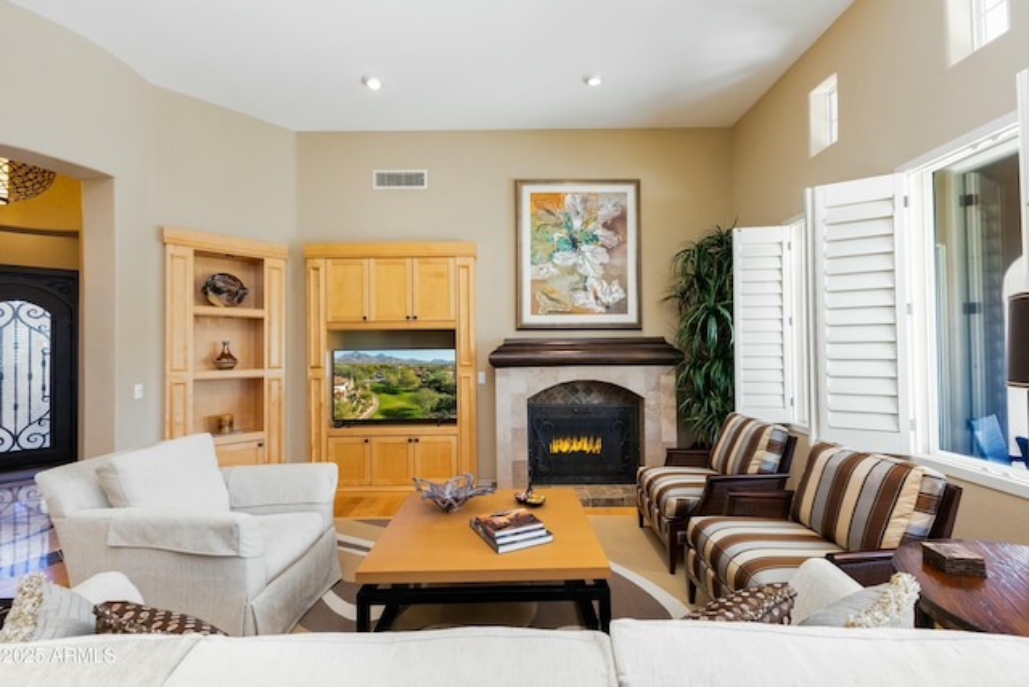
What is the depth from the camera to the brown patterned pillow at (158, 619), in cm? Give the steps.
Opposite edges: (95, 632), (228, 634)
Real size across the line of sight ≈ 26.2 cm
Size in pixels = √((228 − 95)² + (634 − 632)²) = 133 px
Focal length ≈ 490 px
Distance = focal length × real size / size in pixels = 490 × 26.2 / 133 = 96.5 cm
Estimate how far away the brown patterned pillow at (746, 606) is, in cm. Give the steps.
Opposite edges: (684, 615), (791, 615)
Real size across the line of sight ≈ 22.0 cm
Size in pixels = 791 − 684 = 107 px
Distance = focal length × real size / size in pixels = 490 × 22.0 / 107 = 100.7 cm
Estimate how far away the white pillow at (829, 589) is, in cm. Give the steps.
Opposite edges: (792, 623), (862, 586)
Real size across the line of sight ≈ 19.7 cm
Size in pixels = √((862 − 792)² + (623 − 586)²) = 79 px
Distance = focal length × real size / size in pixels = 490 × 19.7 / 79 = 122.2 cm
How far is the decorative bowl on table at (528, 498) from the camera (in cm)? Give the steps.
Opposite edges: (514, 494), (545, 503)
Real size across the line of sight ≈ 17.8 cm
Size in pixels = √((545 − 514)² + (503 − 494)²) = 32 px
Distance = focal length × real size / size in pixels = 490 × 17.8 / 32 = 272.6 cm
